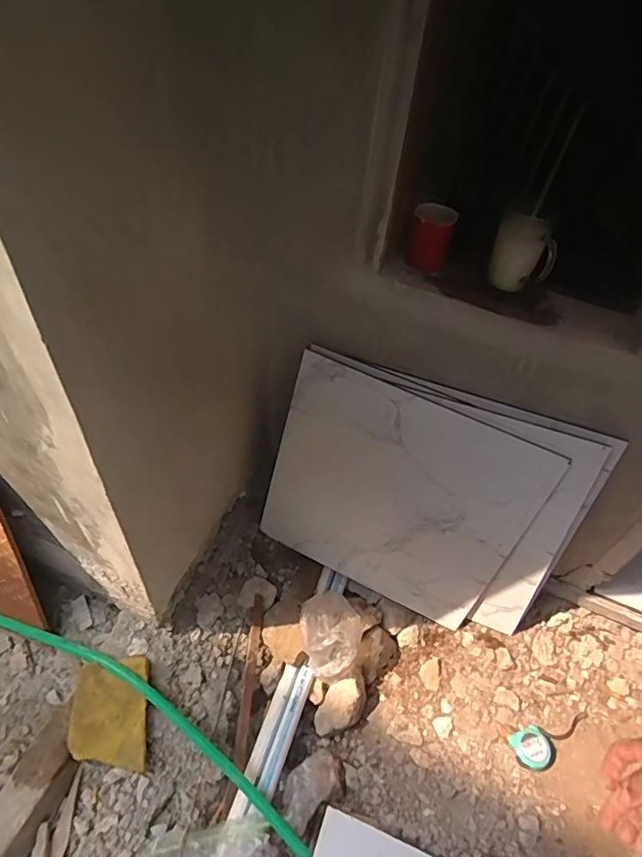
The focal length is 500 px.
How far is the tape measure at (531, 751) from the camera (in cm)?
93.5
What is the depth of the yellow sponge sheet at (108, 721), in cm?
87.2
